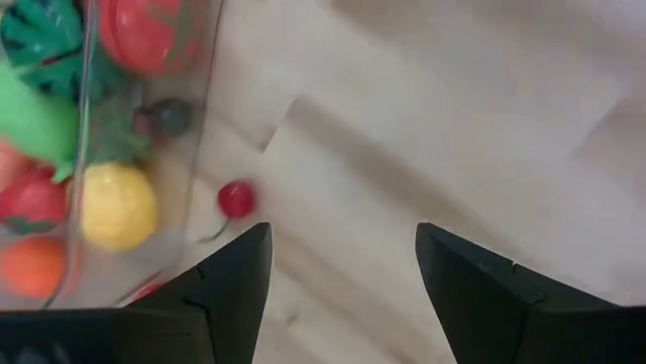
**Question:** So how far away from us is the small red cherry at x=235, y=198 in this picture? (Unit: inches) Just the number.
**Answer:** 8

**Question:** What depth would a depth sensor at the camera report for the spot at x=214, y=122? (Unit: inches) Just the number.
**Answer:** 8

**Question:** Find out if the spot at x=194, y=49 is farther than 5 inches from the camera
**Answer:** Yep

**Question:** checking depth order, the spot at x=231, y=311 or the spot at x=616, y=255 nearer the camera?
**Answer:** spot at x=231, y=311

